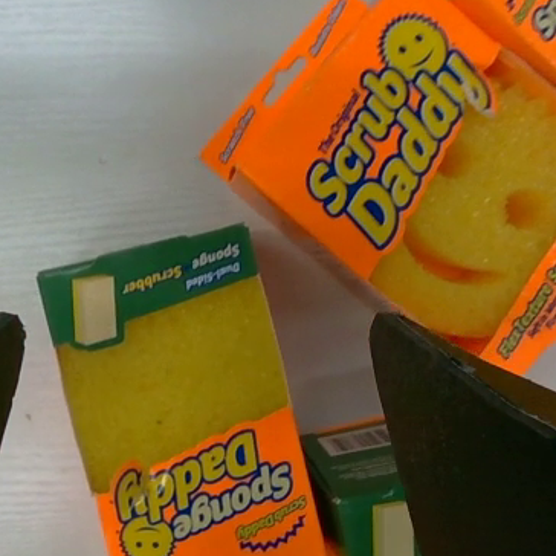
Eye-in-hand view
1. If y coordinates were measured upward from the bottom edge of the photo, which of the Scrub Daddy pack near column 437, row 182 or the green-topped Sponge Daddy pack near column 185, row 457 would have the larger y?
the Scrub Daddy pack
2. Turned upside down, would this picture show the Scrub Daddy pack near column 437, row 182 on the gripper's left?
yes
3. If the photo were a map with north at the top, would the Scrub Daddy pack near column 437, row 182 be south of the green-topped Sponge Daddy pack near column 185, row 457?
no
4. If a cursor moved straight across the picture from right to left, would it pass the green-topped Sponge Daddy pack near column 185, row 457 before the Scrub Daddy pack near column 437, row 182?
no
